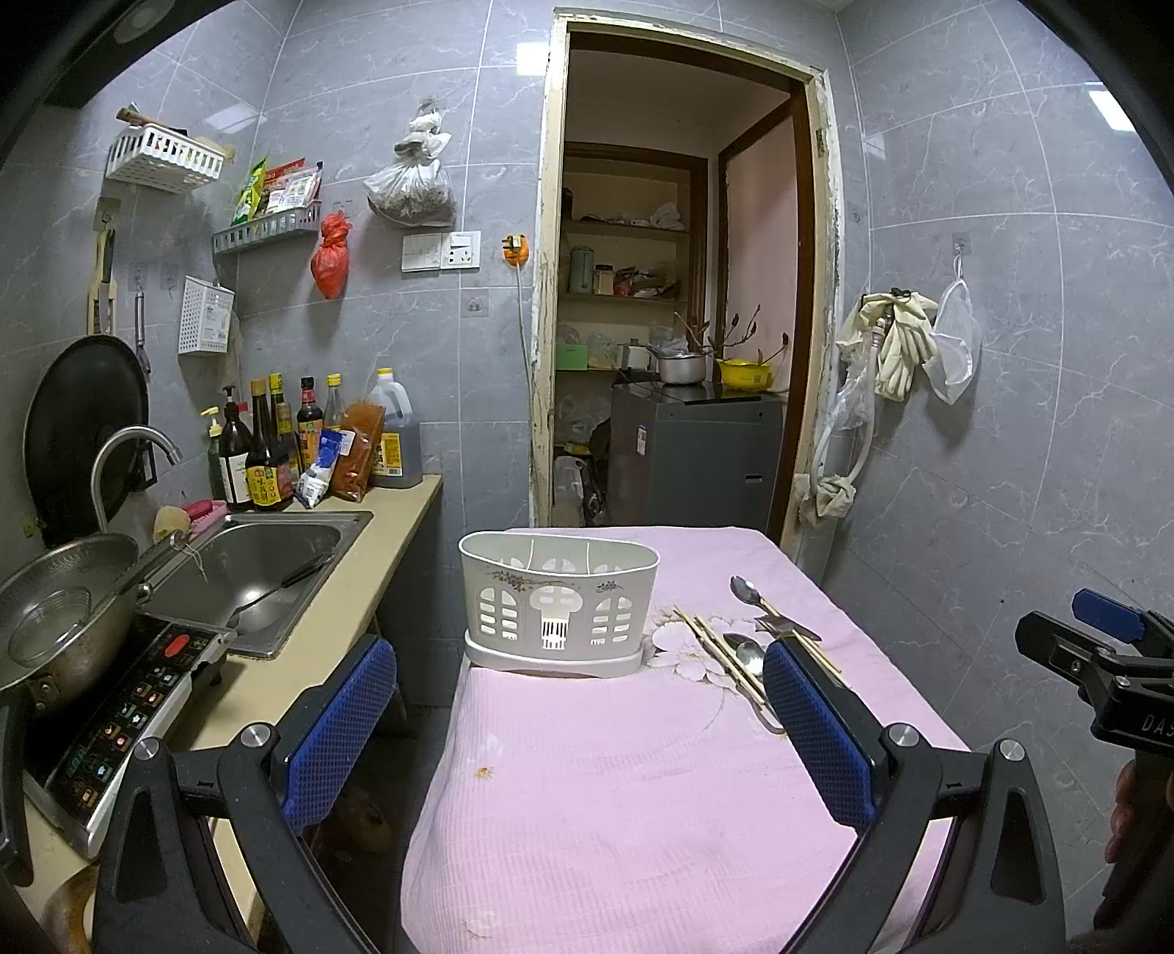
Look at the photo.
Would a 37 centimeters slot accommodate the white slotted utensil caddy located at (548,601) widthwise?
yes
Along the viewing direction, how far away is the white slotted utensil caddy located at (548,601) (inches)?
15.9 inches.
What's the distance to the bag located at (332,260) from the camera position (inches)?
About 28.5 inches.
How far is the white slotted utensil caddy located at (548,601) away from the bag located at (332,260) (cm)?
Somewhere around 83.5 centimeters.
